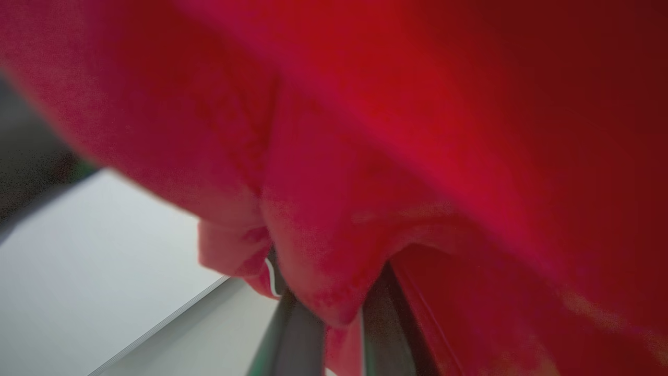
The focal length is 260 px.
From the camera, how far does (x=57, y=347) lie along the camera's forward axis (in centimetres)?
55.8

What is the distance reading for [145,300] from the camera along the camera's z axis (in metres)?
0.647

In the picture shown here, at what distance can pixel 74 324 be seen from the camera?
57.4 cm

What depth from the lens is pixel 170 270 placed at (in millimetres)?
678

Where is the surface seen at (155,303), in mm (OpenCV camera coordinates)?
(-469, 307, 656)

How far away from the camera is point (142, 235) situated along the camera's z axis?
2.168ft

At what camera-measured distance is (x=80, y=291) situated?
585 mm

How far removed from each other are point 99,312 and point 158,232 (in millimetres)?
228

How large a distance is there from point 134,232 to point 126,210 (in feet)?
0.204

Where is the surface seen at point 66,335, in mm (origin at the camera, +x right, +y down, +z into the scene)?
(-635, 354, 564)

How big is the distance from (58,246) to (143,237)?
0.575ft

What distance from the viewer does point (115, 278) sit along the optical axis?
2.038ft

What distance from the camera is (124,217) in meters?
0.648

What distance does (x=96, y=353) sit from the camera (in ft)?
1.929

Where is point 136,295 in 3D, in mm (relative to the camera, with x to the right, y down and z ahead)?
(-507, 280, 638)
